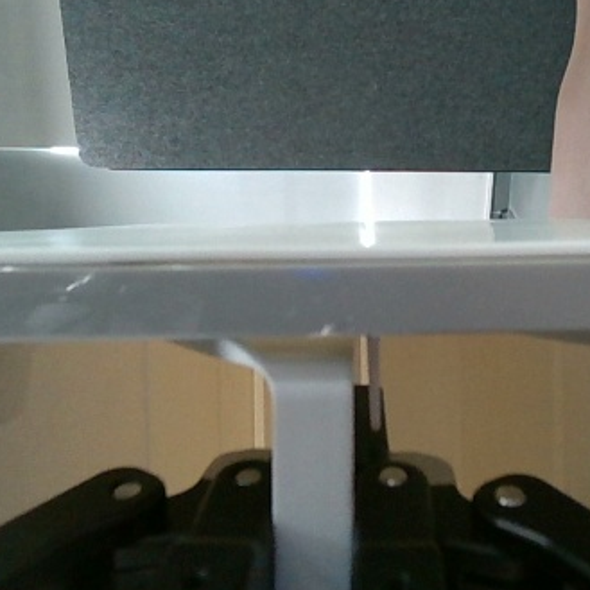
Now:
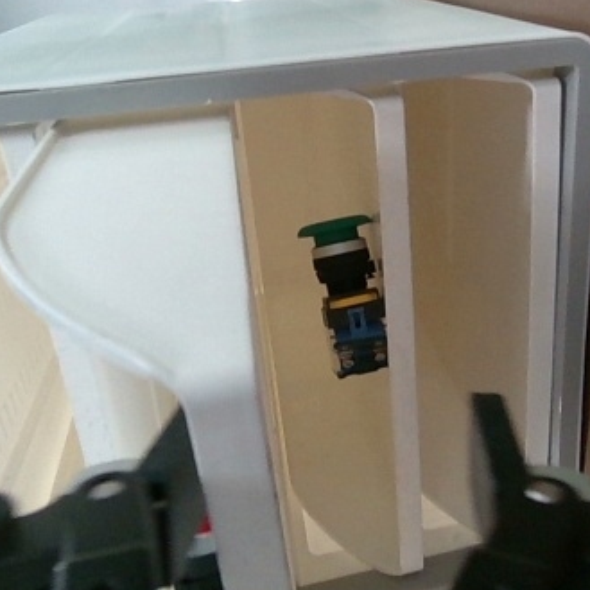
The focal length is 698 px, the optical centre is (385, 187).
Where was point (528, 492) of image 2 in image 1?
on the gripper
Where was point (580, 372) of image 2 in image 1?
out of view
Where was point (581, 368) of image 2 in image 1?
out of view
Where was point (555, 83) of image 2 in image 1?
out of view
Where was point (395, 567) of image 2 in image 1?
out of view
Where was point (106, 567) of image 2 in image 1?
on the gripper
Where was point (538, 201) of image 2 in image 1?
out of view
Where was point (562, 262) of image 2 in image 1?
out of view
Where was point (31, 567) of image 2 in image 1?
on the gripper
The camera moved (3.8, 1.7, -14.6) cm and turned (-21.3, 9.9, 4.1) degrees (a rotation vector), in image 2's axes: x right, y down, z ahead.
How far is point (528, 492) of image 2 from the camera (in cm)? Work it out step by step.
Same point in image 1: it moves with the camera, so can't triangulate
Depth ≈ 11.5 cm
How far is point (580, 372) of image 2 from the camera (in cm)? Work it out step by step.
Same point in image 1: out of view, so can't triangulate
Depth ≈ 32.4 cm
